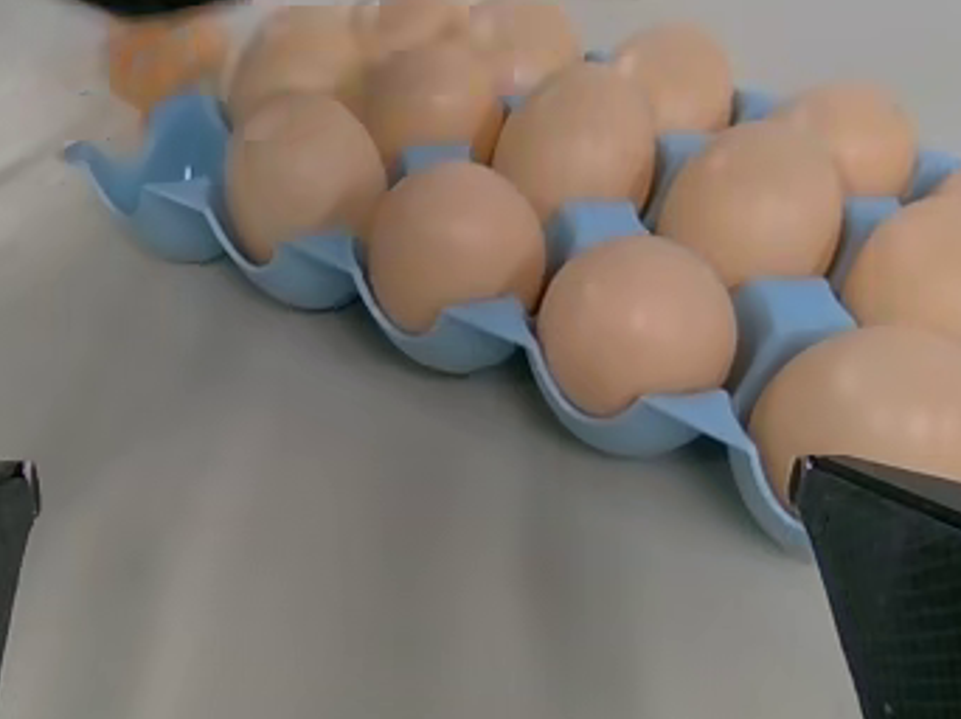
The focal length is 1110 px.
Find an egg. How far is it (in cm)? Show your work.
Pixel: (639, 318)
Endpoints: (544, 346), (728, 296)
Apparent size = sqrt((728 - 544)**2 + (346 - 296)**2) = 191 px
Physical size ~ 3.9 cm
Distance from the camera = focal length * physical size / apparent size = 1110 * 3.9 / 191 = 22.7 cm
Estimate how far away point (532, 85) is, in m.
0.326
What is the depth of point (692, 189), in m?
0.265
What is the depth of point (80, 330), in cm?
29.0
